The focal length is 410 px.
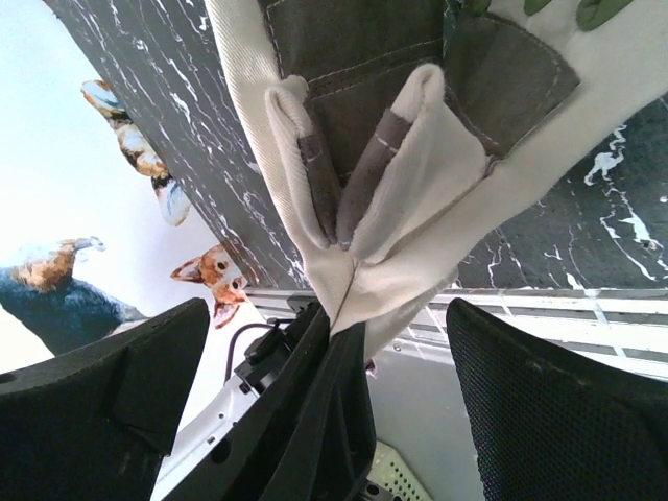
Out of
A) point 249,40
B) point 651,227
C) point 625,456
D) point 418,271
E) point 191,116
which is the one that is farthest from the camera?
point 191,116

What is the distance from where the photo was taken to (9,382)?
7.3 centimetres

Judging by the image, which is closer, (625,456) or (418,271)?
(625,456)

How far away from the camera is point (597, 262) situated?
0.232 meters

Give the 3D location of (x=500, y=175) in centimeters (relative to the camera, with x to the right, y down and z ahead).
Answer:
(5.1, -2.4, 12.5)

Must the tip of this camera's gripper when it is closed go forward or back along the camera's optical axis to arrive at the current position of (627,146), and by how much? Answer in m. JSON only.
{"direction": "forward", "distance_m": 0.036}

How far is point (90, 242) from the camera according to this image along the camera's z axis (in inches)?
27.95

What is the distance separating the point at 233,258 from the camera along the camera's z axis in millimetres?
761

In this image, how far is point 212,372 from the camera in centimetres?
79.7

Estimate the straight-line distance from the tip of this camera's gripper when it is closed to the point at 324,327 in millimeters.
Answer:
33

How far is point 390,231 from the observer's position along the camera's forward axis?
9.6 cm

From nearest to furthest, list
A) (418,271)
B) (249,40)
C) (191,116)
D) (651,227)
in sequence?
(249,40) → (418,271) → (651,227) → (191,116)

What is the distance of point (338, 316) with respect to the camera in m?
0.176

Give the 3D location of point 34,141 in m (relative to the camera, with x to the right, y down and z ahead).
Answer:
(-0.504, -0.191, 0.680)

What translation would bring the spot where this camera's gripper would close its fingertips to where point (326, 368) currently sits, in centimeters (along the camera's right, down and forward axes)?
(-0.1, 2.8, 2.1)

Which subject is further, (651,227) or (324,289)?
(651,227)

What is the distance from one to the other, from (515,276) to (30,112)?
792mm

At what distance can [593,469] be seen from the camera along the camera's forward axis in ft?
0.221

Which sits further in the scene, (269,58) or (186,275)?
(186,275)

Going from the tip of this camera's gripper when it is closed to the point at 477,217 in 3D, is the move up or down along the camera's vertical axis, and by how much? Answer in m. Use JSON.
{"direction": "up", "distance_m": 0.031}

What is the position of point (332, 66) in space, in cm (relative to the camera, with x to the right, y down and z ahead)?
(-0.1, -6.7, 14.6)

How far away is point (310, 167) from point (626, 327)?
24.9cm

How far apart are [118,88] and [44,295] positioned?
361mm

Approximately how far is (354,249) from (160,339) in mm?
56

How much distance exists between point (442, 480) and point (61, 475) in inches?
28.52

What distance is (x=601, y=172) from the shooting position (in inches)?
7.90

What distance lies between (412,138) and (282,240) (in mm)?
477
